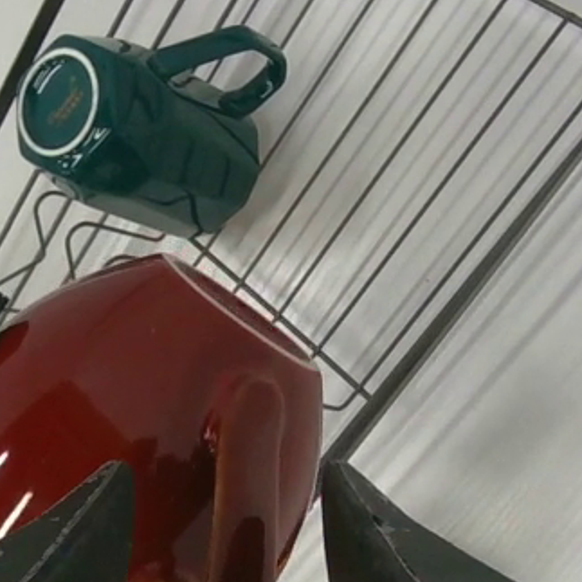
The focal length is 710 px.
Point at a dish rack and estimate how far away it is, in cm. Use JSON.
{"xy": [462, 69], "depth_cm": 34.9}
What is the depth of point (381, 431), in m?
0.377
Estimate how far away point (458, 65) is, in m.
0.350
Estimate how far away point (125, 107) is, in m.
0.301
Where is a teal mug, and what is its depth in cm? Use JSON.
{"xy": [137, 137], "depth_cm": 30.9}
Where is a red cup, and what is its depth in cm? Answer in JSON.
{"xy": [141, 366], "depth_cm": 16.5}
